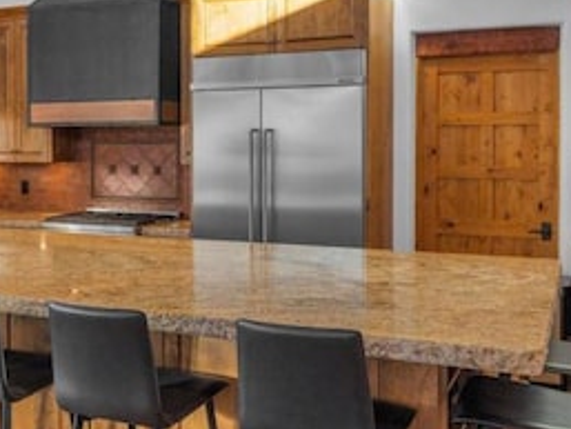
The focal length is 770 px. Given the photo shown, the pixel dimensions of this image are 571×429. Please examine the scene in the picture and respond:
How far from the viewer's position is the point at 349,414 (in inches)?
74.8

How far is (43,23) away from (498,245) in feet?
11.5

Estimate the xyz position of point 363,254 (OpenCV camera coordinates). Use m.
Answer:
(0.32, 0.16, 3.32)

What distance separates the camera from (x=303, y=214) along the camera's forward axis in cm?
462

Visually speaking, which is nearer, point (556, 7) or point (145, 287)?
point (145, 287)

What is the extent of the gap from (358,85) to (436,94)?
86 centimetres

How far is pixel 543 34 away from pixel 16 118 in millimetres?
3897

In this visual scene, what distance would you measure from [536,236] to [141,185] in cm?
287

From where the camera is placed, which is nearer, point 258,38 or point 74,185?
point 258,38

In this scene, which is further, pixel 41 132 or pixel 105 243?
pixel 41 132

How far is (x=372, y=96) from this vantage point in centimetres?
456

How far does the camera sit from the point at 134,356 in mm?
2081

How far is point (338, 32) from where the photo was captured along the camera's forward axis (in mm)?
4512

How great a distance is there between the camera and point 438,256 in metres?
3.29

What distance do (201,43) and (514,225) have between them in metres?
2.29

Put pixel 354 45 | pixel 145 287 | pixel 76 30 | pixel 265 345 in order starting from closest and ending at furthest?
pixel 265 345
pixel 145 287
pixel 354 45
pixel 76 30

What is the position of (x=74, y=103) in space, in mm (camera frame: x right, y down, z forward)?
(-1509, -794, 5359)

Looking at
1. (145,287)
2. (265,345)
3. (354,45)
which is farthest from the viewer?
(354,45)

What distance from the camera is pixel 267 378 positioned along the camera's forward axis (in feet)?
6.42

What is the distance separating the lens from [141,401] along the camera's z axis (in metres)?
2.10

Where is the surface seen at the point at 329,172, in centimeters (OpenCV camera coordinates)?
(25, -25, 455)

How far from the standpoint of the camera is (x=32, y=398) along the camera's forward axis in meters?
2.82

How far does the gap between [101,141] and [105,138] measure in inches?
1.8
